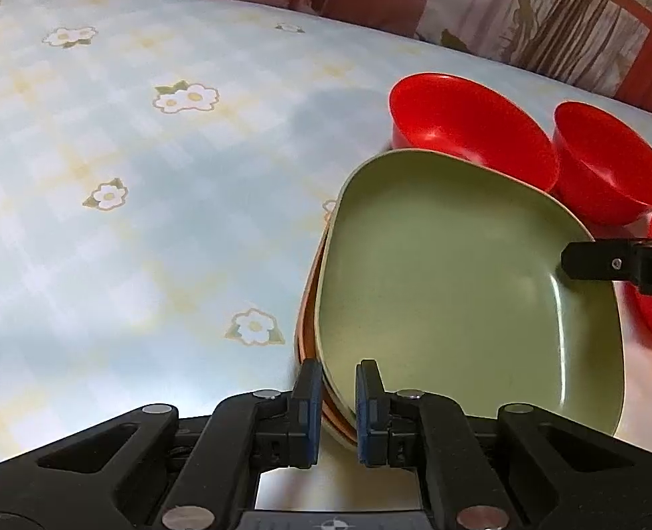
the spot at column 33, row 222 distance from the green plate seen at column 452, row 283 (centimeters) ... 22.1
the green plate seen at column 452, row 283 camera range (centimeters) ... 22.2
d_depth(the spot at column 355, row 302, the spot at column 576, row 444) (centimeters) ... 11.9
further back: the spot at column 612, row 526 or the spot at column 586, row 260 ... spot at column 586, row 260
